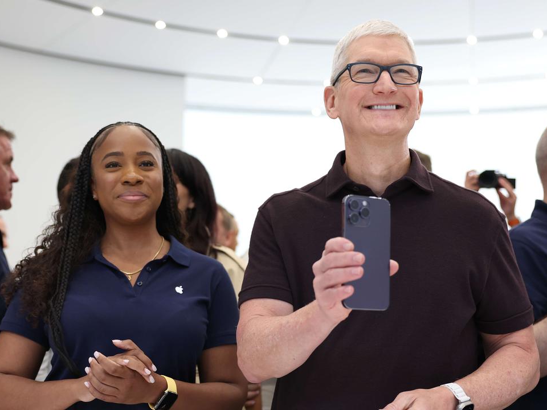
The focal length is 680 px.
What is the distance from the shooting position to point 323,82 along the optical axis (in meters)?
9.41

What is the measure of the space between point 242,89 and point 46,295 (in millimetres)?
7870

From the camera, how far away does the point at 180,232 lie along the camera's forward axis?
247cm

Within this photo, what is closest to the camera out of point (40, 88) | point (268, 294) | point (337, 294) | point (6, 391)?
point (337, 294)

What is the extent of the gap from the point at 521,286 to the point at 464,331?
19 cm

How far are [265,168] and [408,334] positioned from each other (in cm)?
925

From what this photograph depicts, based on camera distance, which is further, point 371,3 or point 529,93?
point 529,93

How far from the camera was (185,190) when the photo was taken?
3215 millimetres

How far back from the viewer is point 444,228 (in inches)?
64.0

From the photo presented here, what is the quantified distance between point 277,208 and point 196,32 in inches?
253

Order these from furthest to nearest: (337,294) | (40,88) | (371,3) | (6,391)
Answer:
(40,88) > (371,3) > (6,391) > (337,294)

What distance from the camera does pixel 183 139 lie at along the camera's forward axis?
9.99 metres

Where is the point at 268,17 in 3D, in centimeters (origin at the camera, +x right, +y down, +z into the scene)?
(-6, -204, 736)

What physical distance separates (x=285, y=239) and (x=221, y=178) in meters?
8.98

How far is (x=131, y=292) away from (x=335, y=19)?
5.75 metres

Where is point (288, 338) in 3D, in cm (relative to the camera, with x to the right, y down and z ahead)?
(3, 28, 141)

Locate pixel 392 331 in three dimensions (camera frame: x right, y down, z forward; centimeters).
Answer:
(27, 29, 156)

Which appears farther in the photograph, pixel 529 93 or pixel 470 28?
pixel 529 93

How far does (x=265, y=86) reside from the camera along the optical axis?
9587 mm

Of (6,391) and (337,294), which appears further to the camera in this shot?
(6,391)

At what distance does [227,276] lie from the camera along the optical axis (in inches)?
91.2

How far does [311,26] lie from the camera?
7.52 metres

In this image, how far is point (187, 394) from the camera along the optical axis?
1.99 m
